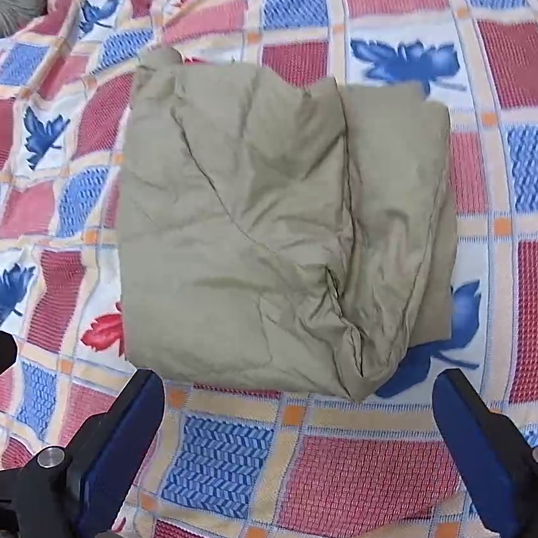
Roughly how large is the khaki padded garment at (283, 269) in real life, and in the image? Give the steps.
True span ≈ 22.6 cm
Edges: (272, 389), (301, 89)
Span in the image = √((301 - 272)² + (389 - 89)²) = 301 px
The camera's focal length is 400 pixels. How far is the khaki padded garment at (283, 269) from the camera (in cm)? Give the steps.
Distance from the camera = focal length × true span / span in the image = 400 × 22.6 / 301 = 30.0 cm
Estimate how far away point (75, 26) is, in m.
0.605
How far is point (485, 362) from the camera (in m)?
0.316
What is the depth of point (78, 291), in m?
0.464
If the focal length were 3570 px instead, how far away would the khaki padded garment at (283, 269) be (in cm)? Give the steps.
Distance from the camera = focal length × true span / span in the image = 3570 × 22.6 / 301 = 268.0 cm
